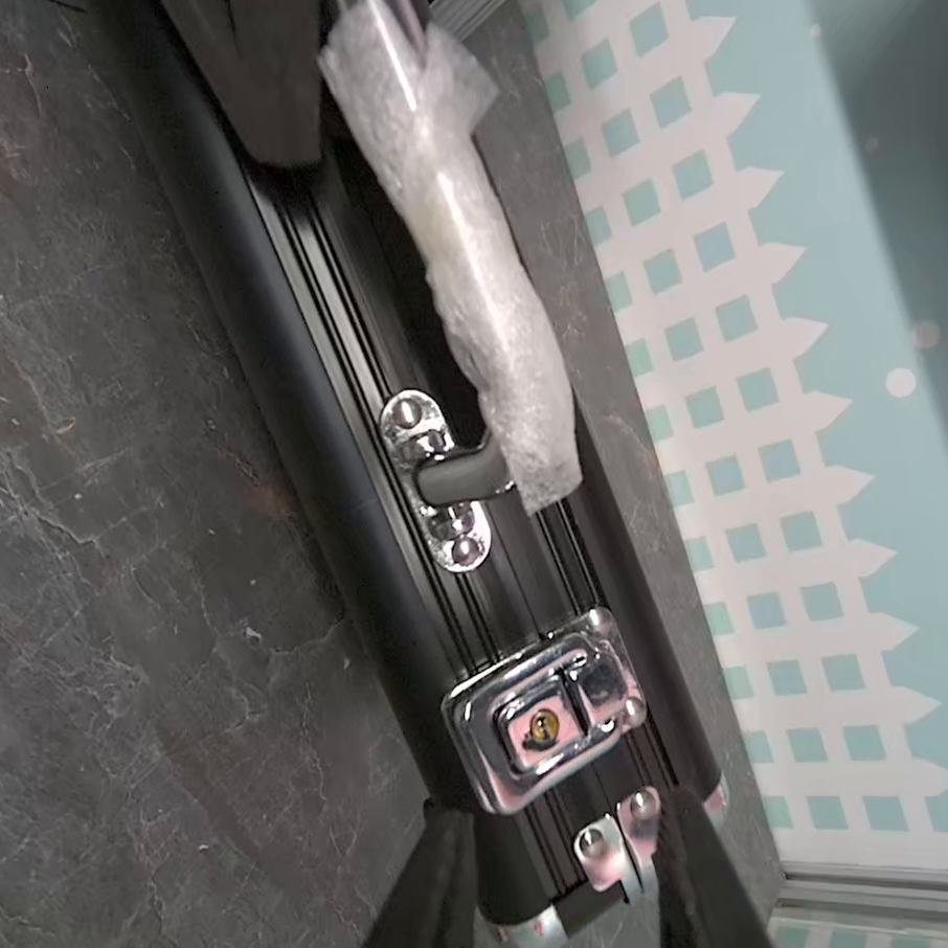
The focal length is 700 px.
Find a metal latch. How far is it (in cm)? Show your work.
Pixel: (551, 705)
Endpoints: (464, 761), (629, 667)
Size in pixels = √((629 - 464)² + (761 - 667)²) = 190 px
Actual size ≈ 3.9 cm
Depth = focal length · actual size / size in pixels = 700 · 3.9 / 190 = 14.4 cm
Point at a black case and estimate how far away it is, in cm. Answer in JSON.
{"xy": [308, 261], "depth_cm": 14.3}
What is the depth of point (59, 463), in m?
0.248
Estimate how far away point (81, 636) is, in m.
0.241
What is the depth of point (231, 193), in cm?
14.0
